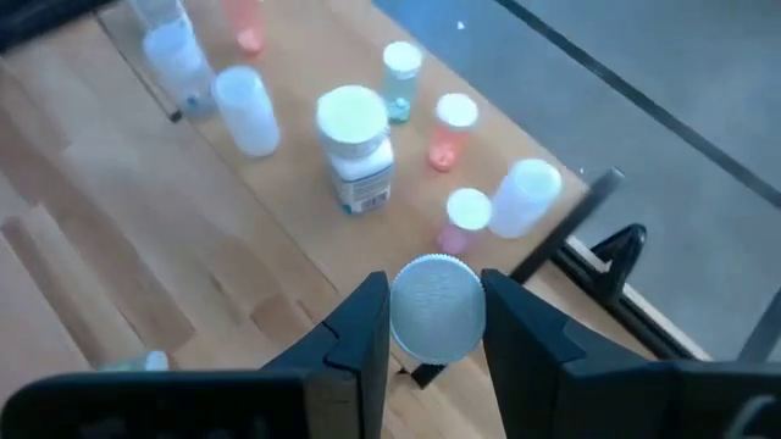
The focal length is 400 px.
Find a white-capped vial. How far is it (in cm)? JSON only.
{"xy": [239, 93], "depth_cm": 24.6}
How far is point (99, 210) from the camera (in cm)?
42.0
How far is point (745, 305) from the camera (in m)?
1.33
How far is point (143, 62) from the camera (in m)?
0.32
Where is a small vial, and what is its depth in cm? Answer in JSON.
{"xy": [457, 107], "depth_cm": 25.1}
